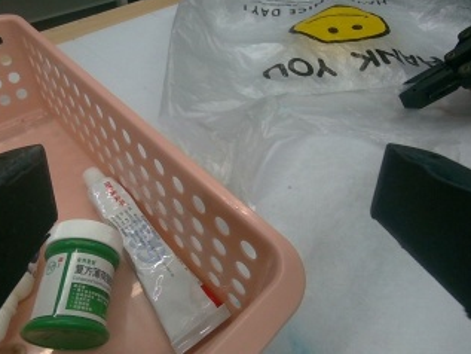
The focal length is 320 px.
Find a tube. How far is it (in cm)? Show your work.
Pixel: (152, 255)
Endpoints: (120, 183), (204, 335)
Apparent span = √((204 − 120)² + (335 − 183)²) = 174 px
Real span ≈ 10.8 cm
Depth = focal length × real span ÷ apparent span = 320 × 10.8 ÷ 174 = 19.9 cm
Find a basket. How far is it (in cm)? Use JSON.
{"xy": [210, 213], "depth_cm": 13.9}
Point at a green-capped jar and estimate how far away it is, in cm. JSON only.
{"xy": [75, 289], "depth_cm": 14.9}
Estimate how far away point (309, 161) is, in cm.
25.2
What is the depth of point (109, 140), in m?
0.198
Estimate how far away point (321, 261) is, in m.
0.195
